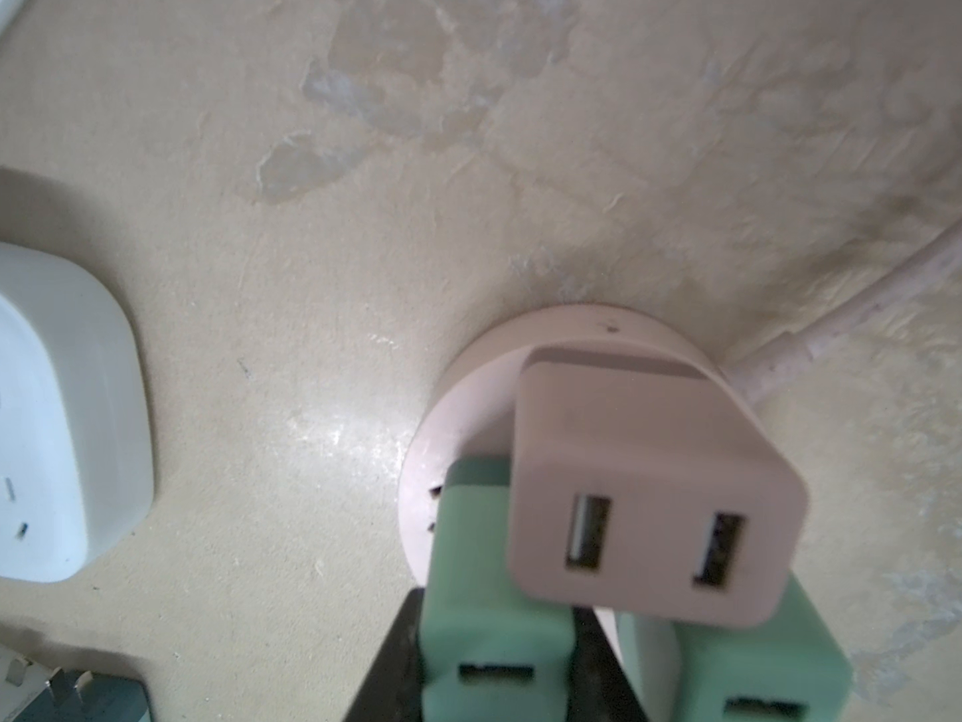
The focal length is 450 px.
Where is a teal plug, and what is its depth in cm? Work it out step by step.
Location: (497, 640)
Edge pixels: (421, 613), (571, 613)
Apparent span = 571 - 421 = 150 px
Real span ≈ 2.4 cm
Distance = focal length * real span / apparent span = 450 * 2.4 / 150 = 7.2 cm
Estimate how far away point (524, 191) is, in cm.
12.0
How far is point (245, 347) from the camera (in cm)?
14.3
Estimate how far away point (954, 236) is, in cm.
10.3
